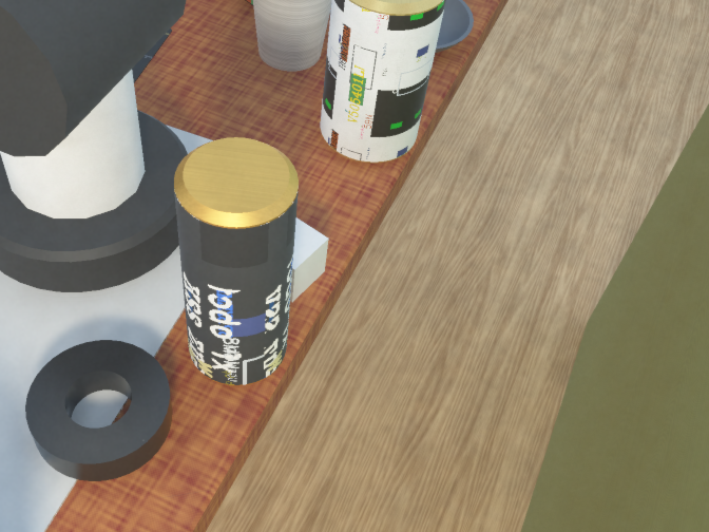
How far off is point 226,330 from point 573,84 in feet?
5.334

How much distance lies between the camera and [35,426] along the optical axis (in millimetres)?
395

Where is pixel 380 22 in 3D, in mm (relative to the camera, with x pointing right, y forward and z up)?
(14, 471, 135)

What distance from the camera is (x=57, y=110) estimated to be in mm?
359

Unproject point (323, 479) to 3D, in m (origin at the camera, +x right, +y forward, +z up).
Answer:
(-0.046, 1.231, -0.312)

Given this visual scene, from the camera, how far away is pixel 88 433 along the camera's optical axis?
396 mm

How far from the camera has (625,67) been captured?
76.04 inches

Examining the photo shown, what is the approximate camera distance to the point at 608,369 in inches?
40.10

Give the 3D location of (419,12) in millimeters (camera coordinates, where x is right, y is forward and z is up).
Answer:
(36, 469, 141)

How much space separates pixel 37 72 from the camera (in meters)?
0.346

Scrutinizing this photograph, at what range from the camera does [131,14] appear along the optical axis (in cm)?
38.1

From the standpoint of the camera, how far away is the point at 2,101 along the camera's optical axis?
0.370 m

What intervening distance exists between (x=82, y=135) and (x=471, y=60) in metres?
0.353

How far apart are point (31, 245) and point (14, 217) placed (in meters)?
0.023

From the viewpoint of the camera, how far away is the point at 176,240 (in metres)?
0.486
